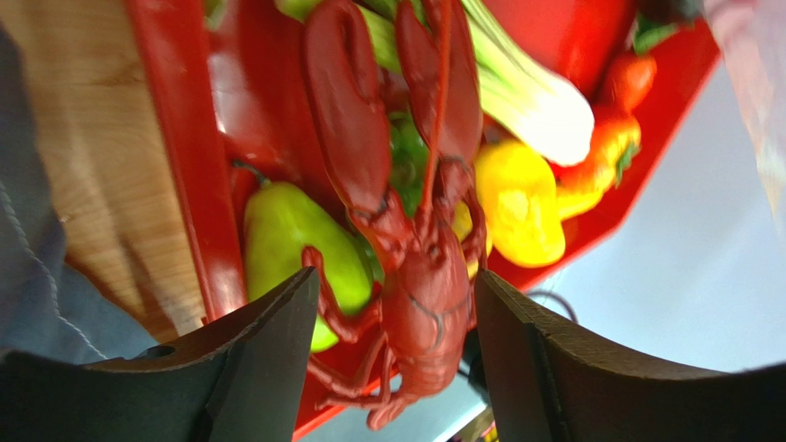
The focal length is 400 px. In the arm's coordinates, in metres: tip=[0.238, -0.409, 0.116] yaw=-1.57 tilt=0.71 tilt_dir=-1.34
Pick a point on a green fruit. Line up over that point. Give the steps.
Green fruit: pixel (295, 239)
Going straight down, the gripper lands at: (274, 161)
Gap right in the picture ~ -0.012 m (as if seen from straight overhead; perspective puts the point's pixel right of the landing spot)
Gap up in the picture ~ -0.020 m
Picture right, in the arm's axes = (cos(yaw), sin(yaw)) = (cos(-1.57), sin(-1.57)) = (0.001, -1.000)
Picture up, in the arm's axes = (-sin(yaw), cos(yaw)) = (1.000, 0.001)
Move = gap right * picture right + gap up * picture up = -0.012 * (0.001, -1.000) + (-0.020) * (1.000, 0.001) = (-0.020, 0.012) m
Target = tip + move = (0.238, -0.409) + (-0.020, 0.012) = (0.218, -0.397) m
Distance to move = sqrt((-0.020)**2 + 0.012**2) = 0.023 m
Lined up already (within 0.02 m)? 0.023 >= 0.02, so no
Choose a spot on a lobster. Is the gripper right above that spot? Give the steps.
Lobster: pixel (420, 277)
Going straight down, the gripper lands at: (274, 161)
Gap right in the picture ~ 0.031 m
Gap up in the picture ~ -0.040 m
Picture right, in the arm's axes = (cos(yaw), sin(yaw)) = (cos(-1.57), sin(-1.57)) = (0.001, -1.000)
Picture up, in the arm's axes = (-sin(yaw), cos(yaw)) = (1.000, 0.001)
Move = gap right * picture right + gap up * picture up = 0.031 * (0.001, -1.000) + (-0.040) * (1.000, 0.001) = (-0.040, -0.031) m
Target = tip + move = (0.238, -0.409) + (-0.040, -0.031) = (0.198, -0.440) m
Distance to move = sqrt((-0.040)**2 + (-0.031)**2) = 0.051 m
Lined up (within 0.02 m)? 0.051 >= 0.02, so no
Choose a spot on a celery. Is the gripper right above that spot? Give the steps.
Celery: pixel (526, 92)
Going straight down, the gripper lands at: (274, 161)
Gap right in the picture ~ 0.158 m
Gap up in the picture ~ 0.008 m
Picture right, in the arm's axes = (cos(yaw), sin(yaw)) = (cos(-1.57), sin(-1.57)) = (0.001, -1.000)
Picture up, in the arm's axes = (-sin(yaw), cos(yaw)) = (1.000, 0.001)
Move = gap right * picture right + gap up * picture up = 0.158 * (0.001, -1.000) + 0.008 * (1.000, 0.001) = (0.008, -0.158) m
Target = tip + move = (0.238, -0.409) + (0.008, -0.158) = (0.246, -0.567) m
Distance to move = sqrt(0.008**2 + (-0.158)**2) = 0.158 m
Lined up (within 0.02 m)? 0.158 >= 0.02, so no
